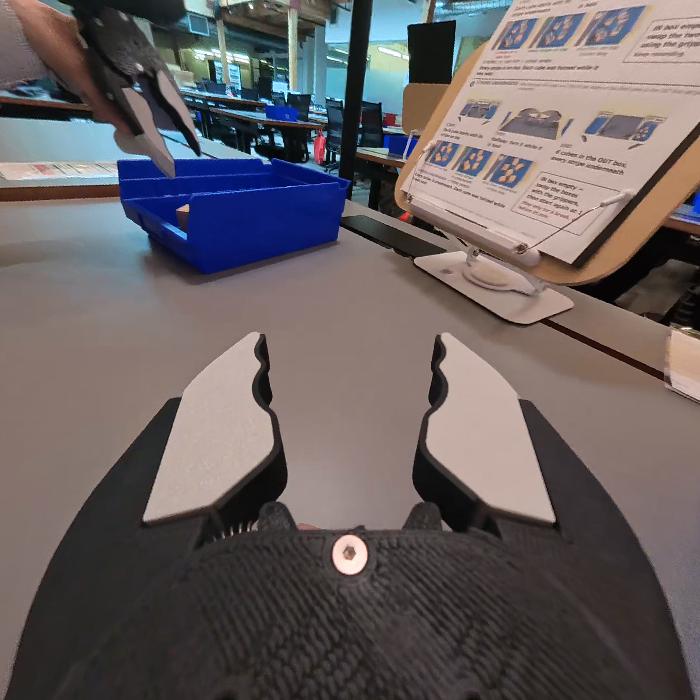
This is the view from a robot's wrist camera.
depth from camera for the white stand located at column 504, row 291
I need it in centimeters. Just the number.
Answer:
46.2
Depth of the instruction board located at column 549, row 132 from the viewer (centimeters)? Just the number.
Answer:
32.4
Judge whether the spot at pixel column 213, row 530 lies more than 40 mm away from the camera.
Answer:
yes
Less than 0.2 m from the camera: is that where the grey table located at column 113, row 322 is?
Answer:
no
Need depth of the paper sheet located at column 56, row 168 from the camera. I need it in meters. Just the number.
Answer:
0.664
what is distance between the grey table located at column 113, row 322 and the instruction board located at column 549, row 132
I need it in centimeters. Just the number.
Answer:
50.9
